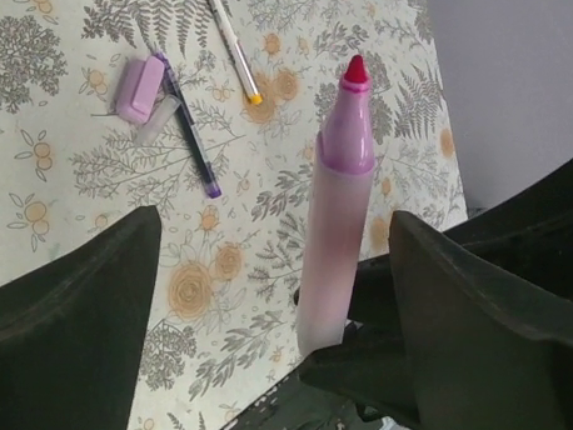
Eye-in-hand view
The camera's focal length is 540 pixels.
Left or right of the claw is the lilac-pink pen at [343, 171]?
Right, that's it.
